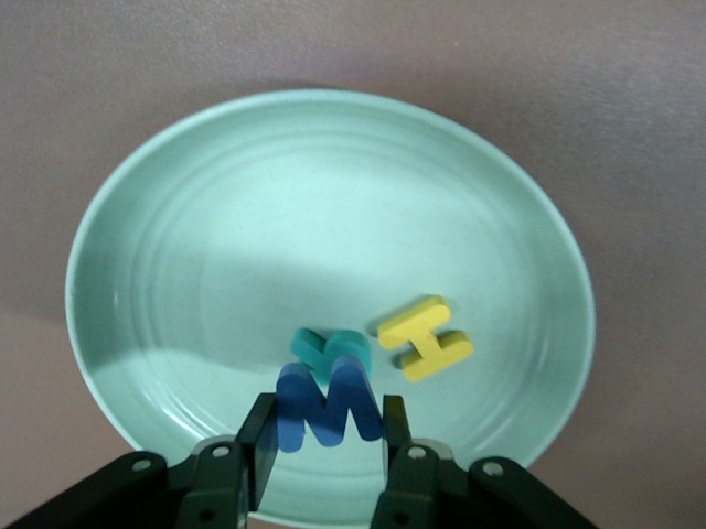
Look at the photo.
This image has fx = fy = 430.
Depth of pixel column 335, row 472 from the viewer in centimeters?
roughly 21.8 cm
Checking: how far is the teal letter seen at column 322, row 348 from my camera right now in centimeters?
roughly 18.2 cm
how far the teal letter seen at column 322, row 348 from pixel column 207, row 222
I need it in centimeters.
roughly 7.0 cm
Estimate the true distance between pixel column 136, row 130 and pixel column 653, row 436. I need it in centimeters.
roughly 27.1 cm
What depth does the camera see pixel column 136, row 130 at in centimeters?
roughly 15.8 cm
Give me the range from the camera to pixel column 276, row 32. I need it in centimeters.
roughly 14.2 cm
